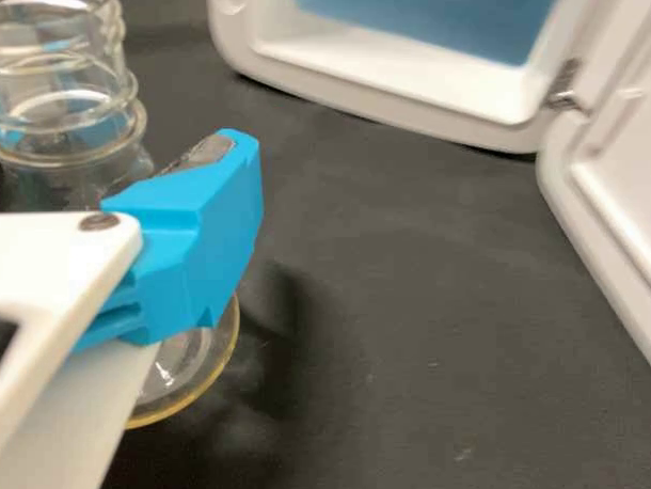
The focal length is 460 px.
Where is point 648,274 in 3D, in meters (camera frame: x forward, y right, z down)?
(0.232, 0.158, 0.015)

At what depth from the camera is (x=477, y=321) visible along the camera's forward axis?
0.236 m

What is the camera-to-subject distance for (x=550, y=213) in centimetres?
30.2

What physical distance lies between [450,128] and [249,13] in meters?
0.165

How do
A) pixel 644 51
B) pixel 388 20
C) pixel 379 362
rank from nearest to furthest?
1. pixel 379 362
2. pixel 644 51
3. pixel 388 20

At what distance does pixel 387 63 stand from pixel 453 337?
227mm

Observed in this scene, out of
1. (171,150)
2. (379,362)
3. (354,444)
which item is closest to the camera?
(354,444)

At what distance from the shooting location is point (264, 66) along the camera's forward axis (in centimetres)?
35.1

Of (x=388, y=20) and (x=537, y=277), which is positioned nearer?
(x=537, y=277)

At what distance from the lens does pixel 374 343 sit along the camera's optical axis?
0.720 feet

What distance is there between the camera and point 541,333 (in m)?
0.235

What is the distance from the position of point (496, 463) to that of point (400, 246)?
119 mm

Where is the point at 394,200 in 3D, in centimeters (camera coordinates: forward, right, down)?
(29.2, 4.3, -2.8)

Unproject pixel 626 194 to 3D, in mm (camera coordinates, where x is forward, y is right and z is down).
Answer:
(252, 161, -26)

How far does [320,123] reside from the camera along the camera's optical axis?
342 mm

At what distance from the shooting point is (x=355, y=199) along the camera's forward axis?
0.948 ft

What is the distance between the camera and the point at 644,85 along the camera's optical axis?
0.796 ft

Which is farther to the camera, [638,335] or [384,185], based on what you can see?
[384,185]

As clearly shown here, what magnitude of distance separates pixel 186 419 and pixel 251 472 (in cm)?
3.3

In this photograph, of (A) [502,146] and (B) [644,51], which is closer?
(B) [644,51]

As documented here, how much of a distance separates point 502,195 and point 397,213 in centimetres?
7.6

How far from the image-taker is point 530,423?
0.202 meters

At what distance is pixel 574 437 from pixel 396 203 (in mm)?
154
